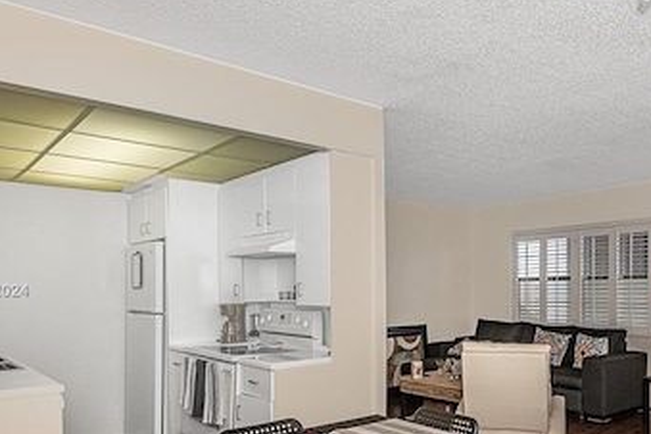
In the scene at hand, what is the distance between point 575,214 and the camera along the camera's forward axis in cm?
693

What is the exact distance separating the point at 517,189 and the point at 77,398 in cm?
519

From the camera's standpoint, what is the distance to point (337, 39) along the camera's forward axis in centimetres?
296

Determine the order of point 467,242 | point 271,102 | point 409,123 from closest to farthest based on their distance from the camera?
point 271,102 → point 409,123 → point 467,242

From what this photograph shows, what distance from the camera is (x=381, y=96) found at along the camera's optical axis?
3.76 m

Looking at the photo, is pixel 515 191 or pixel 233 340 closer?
pixel 233 340

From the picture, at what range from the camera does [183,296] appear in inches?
195

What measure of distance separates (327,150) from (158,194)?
2.04 m

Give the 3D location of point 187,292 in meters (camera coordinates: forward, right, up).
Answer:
(4.97, -1.14, -0.66)

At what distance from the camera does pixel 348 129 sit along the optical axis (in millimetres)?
3825

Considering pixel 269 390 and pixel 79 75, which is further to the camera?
pixel 269 390

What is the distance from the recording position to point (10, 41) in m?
2.76

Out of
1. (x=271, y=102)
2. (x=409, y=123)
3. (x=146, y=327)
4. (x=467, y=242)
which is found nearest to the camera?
(x=271, y=102)

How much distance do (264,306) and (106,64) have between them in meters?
2.81

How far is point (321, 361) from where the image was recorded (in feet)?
11.9

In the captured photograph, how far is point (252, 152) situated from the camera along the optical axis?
4222mm

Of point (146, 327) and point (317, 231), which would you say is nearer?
point (317, 231)

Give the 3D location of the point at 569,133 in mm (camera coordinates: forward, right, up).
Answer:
(4453, 1939, 657)

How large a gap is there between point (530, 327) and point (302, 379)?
13.8 ft

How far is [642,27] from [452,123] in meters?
1.73

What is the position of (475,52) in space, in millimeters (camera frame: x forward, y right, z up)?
(3044, 792, 844)

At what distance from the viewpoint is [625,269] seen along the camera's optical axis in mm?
6365

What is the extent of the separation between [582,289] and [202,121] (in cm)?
545
